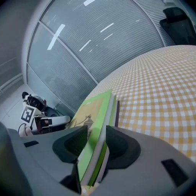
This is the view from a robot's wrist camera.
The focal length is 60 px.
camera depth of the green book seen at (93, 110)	16.1cm
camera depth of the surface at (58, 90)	113.0cm
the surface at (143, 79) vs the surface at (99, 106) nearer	the surface at (99, 106)
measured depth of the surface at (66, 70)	81.4cm
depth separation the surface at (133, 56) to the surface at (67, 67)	24.4cm
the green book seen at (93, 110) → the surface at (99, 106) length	2.0cm
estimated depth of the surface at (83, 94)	107.2cm
